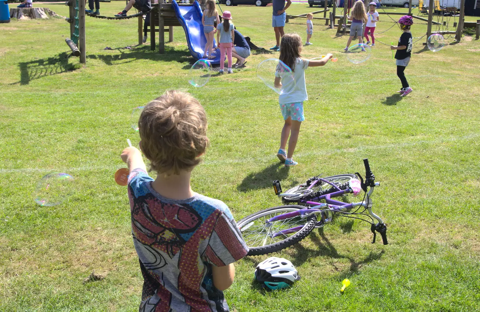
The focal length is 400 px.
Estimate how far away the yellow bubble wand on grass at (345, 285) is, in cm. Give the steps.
Edge pixels: (349, 280), (340, 290)
True size ≈ 12.1 cm
Apparent size = √((349 - 340)² + (290 - 280)²) = 13 px
Depth = focal length × true size / apparent size = 400 × 12.1 / 13 = 372.3 cm
